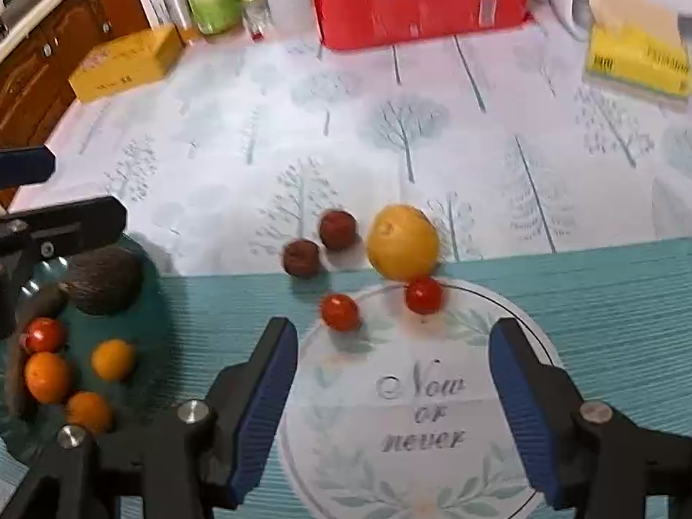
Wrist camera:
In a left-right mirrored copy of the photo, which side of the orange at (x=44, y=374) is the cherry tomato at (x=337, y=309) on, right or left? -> Left
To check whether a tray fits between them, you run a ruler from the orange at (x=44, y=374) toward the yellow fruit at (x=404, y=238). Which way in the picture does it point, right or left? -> Right
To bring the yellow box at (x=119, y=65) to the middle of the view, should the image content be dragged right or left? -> Right
